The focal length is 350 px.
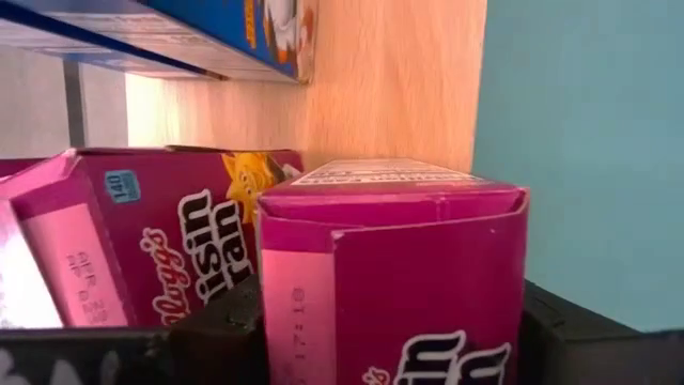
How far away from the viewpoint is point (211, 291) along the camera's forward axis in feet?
0.302

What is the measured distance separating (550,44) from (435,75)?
3.04 inches

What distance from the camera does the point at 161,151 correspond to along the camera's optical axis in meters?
0.088

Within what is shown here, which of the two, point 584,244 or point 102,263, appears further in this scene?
point 584,244

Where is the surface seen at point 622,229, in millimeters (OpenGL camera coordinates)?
(151, -18, -187)

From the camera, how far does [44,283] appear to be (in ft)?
0.221

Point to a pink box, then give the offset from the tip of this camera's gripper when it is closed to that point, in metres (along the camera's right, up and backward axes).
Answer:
(395, 279), offset (-0.003, 0.007, 0.058)

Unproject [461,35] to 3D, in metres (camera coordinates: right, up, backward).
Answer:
(0.051, 0.071, -0.152)

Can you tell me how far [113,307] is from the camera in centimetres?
6.8

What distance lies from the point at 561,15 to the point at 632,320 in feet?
0.562

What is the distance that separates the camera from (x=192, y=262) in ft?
0.290

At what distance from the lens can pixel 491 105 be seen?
0.194m

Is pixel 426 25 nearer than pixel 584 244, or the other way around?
pixel 426 25

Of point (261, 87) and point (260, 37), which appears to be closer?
point (260, 37)

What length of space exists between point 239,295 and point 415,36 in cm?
13.8

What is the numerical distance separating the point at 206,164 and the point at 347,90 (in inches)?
3.52

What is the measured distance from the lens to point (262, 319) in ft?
0.201

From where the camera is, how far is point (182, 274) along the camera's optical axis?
8.4 cm
